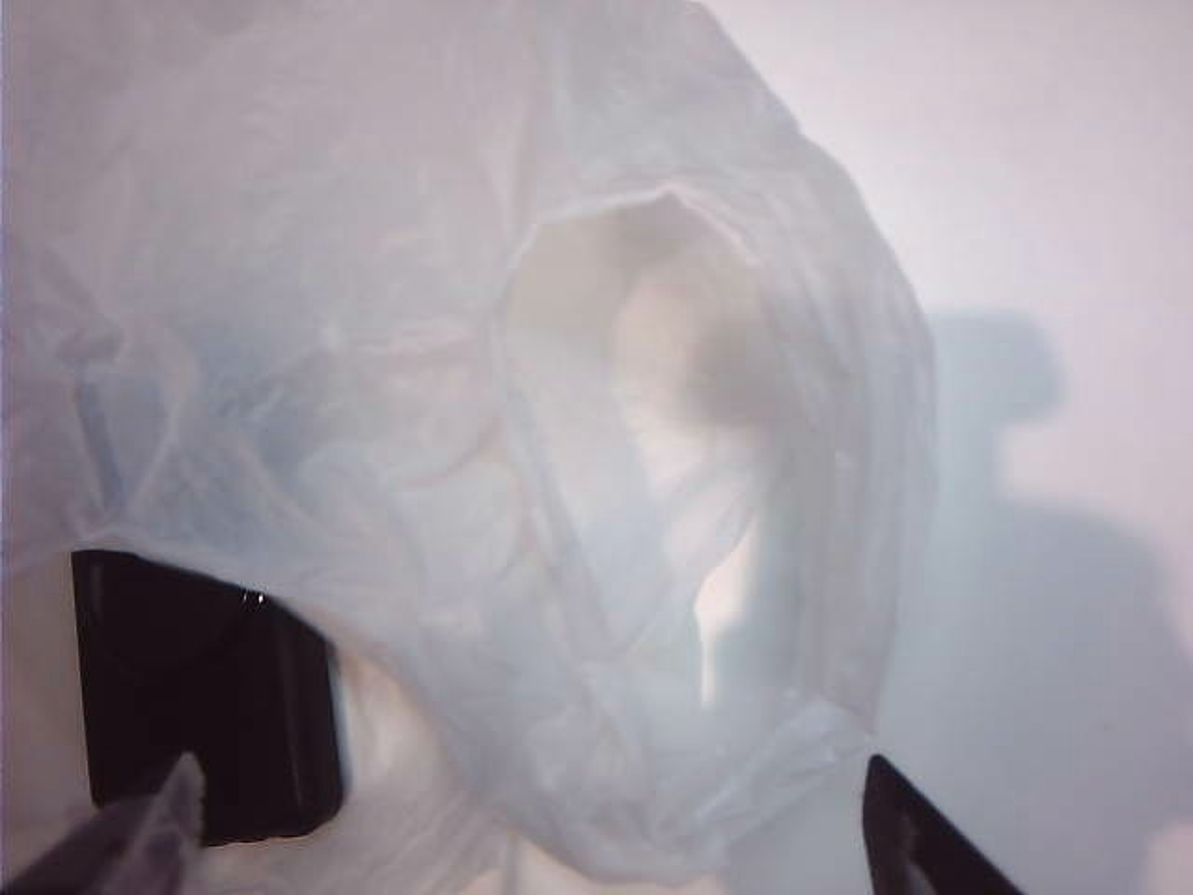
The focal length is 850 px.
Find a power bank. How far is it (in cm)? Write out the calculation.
Location: (202, 700)
Edges: (82, 704), (333, 682)
Size in pixels = √((333 - 82)² + (704 - 682)²) = 252 px
True size ≈ 7.2 cm
Distance = focal length · true size / size in pixels = 850 · 7.2 / 252 = 24.3 cm
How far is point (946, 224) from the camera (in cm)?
20.6
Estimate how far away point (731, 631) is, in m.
0.21
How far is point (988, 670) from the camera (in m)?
0.19
